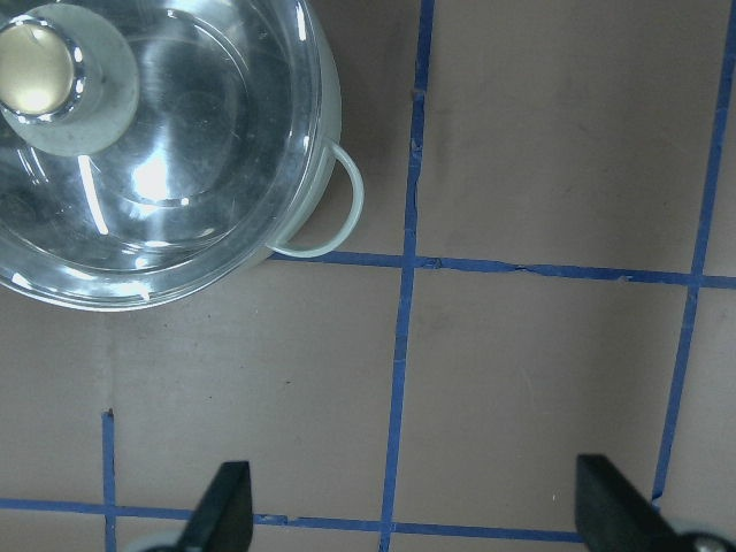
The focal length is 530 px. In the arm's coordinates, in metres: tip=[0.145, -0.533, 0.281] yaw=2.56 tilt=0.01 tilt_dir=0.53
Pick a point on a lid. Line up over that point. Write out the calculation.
Lid: at (100, 77)
Spot straight below the gripper: (388, 309)
Error right in the picture: about -0.135 m
Error up in the picture: about 0.141 m
Picture right, in the arm's axes = (cos(yaw), sin(yaw)) = (cos(2.56), sin(2.56)) = (-0.836, 0.549)
Picture up, in the arm's axes = (-sin(yaw), cos(yaw)) = (-0.549, -0.836)
Move = error right * picture right + error up * picture up = -0.135 * (-0.836, 0.549) + 0.141 * (-0.549, -0.836) = (0.035, -0.192) m
Target = tip + move = (0.145, -0.533) + (0.035, -0.192) = (0.180, -0.725) m
Length of the move = sqrt(0.035^2 + (-0.192)^2) = 0.195 m
Already lined up (within 0.02 m)? 0.195 >= 0.02, so no
